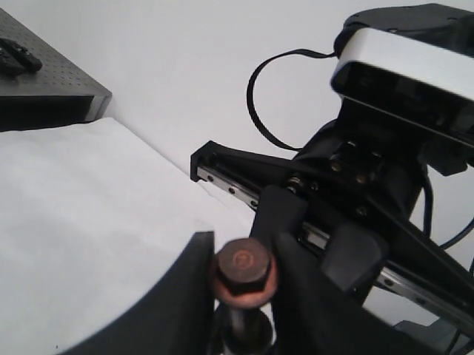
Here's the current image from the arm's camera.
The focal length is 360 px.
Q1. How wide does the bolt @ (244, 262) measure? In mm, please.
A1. Just about 12 millimetres.

